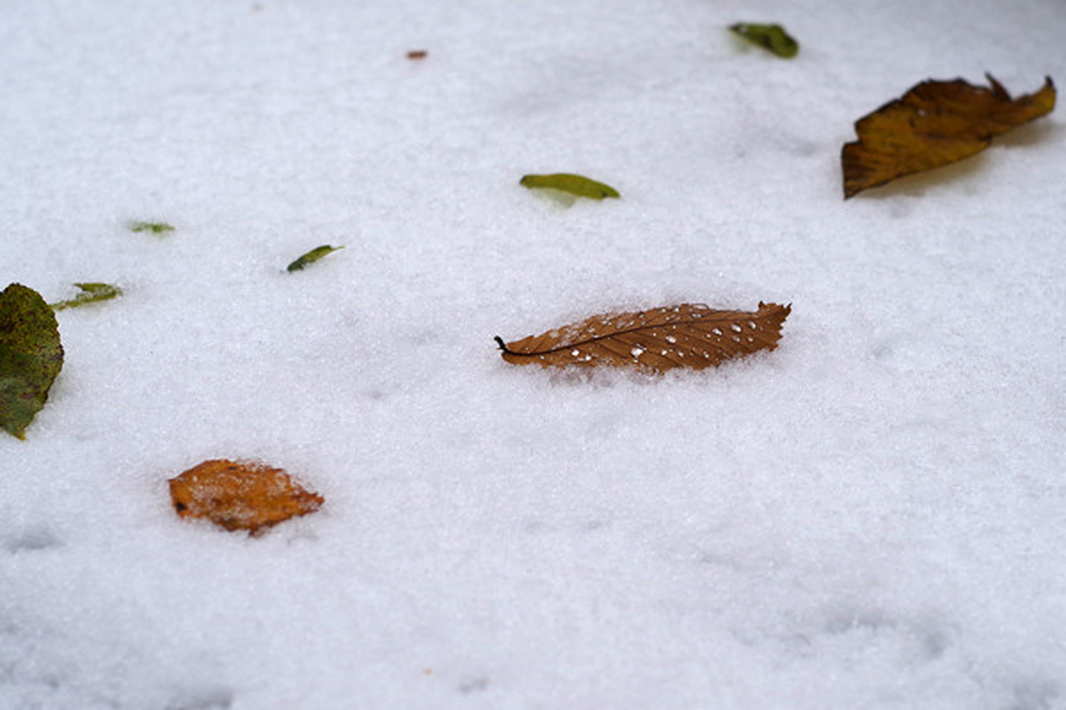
the yellow-brown leaf fragment located at (652, 339) observed depth - 407 mm.
greater camera distance (the small green leaf fragment located at (569, 185), point (713, 563)) - The small green leaf fragment located at (569, 185).
range to point (656, 128) - 509 mm.
point (844, 350) z-depth - 413 mm.
